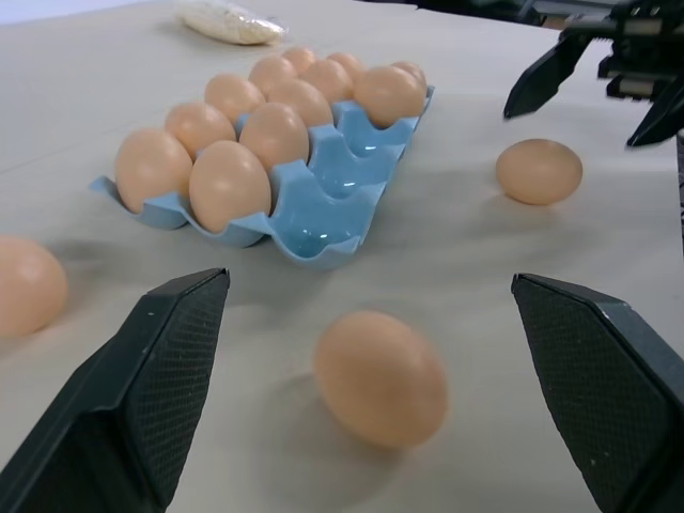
Please tell me the depth of the spot at pixel (375, 373) as seen from the camera. Reply in plain English.
The photo places the spot at pixel (375, 373) at a depth of 12.5cm.
Distance of the spot at pixel (375, 373) relative to the spot at pixel (197, 174)? Reply in plain English.
Taking depth into account, the spot at pixel (197, 174) and the spot at pixel (375, 373) are 12.8cm apart.
i need the depth for the spot at pixel (409, 189)
Reply in plain English.
The photo places the spot at pixel (409, 189) at a depth of 27.2cm.
Which one is closer up, the spot at pixel (175, 341) or the spot at pixel (197, 174)? Reply in plain English.
Of the spot at pixel (175, 341) and the spot at pixel (197, 174), the shallower in depth is the spot at pixel (175, 341).
Is the camera closer to the spot at pixel (290, 89) than to the spot at pixel (63, 236)?
Nope.
distance from the spot at pixel (409, 189) to the spot at pixel (290, 89)? Reply in plain English.
The spot at pixel (409, 189) and the spot at pixel (290, 89) sit about 9.7cm from each other.
depth of the spot at pixel (423, 140)
Reply in plain English.
Seen from the camera, the spot at pixel (423, 140) lies at a depth of 33.3cm.
